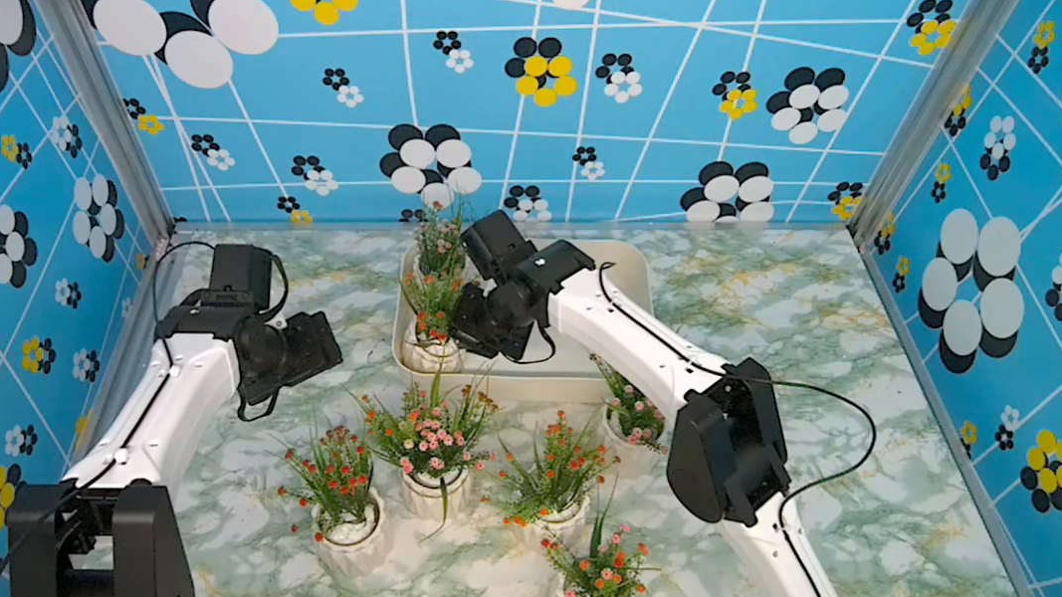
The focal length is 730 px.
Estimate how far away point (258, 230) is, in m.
1.241
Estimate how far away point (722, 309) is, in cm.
111.6
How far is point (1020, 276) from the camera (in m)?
0.924
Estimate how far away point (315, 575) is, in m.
0.872
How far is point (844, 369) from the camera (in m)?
1.054
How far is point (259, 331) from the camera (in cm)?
68.0
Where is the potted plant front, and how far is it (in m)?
(602, 585), 0.707 m
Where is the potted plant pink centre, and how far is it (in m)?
(431, 438), 0.808 m
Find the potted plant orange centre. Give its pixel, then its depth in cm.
(551, 489), 82.0 cm
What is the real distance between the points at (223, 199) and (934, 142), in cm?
111.5
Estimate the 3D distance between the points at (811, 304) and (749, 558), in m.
0.585
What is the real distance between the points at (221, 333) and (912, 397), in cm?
93.6
